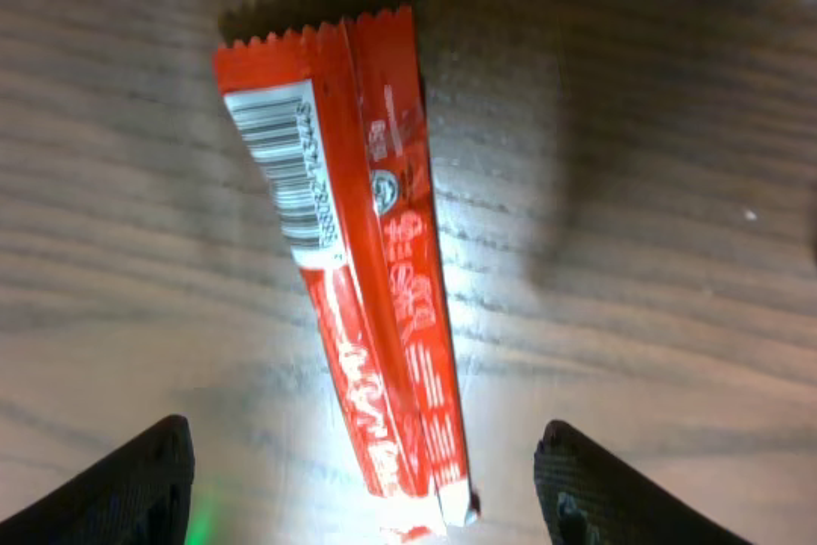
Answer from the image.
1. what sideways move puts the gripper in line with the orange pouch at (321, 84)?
Left 0.6 cm.
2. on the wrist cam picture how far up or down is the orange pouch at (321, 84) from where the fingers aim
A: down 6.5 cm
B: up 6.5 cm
B
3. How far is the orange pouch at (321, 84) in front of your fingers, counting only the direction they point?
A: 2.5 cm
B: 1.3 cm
B
